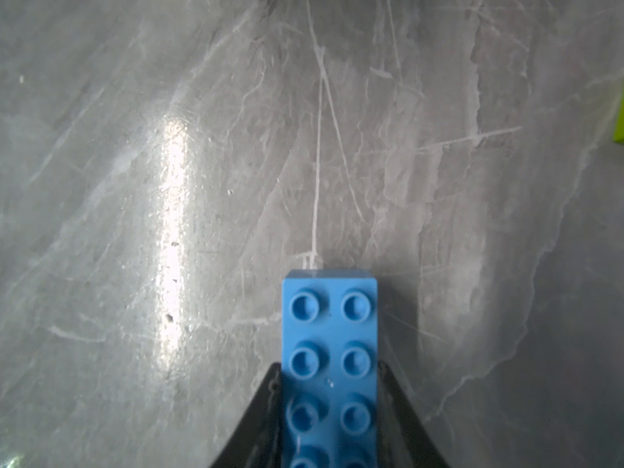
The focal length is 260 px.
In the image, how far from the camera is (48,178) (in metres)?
0.127

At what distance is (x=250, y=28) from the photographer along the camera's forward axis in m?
0.122

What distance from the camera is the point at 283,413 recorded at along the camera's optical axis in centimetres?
8.4

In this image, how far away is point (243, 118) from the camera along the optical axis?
12.3cm

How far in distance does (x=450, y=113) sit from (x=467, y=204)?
0.041 meters

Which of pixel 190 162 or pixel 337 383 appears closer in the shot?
pixel 337 383

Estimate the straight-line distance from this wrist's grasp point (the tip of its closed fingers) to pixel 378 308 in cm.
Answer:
4.2

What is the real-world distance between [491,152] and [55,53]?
20.9 cm

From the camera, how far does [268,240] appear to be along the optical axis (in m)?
0.124

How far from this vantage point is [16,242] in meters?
0.128

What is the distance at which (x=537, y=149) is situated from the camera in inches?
4.67

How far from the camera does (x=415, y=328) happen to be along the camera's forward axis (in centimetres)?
12.3

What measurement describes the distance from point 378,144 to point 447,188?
3.8 cm

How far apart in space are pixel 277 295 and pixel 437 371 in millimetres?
82

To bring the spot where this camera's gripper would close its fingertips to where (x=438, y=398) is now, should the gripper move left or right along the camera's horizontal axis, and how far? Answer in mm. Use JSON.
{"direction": "right", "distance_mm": 56}

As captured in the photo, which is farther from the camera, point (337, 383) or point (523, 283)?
point (523, 283)

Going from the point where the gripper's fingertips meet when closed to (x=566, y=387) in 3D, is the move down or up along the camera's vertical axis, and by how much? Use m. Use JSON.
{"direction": "down", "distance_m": 0.020}

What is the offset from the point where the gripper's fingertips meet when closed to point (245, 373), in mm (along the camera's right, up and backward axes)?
(-35, -13, -30)

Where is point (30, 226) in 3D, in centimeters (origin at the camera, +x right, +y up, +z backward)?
(-13.1, 0.3, -12.8)

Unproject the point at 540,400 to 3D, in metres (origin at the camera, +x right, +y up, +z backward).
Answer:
(0.109, -0.074, -0.122)

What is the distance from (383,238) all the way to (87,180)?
141 millimetres

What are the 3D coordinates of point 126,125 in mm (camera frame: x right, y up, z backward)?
(-87, 48, -125)

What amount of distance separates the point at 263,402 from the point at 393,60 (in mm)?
138

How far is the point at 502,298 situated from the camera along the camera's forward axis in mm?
121
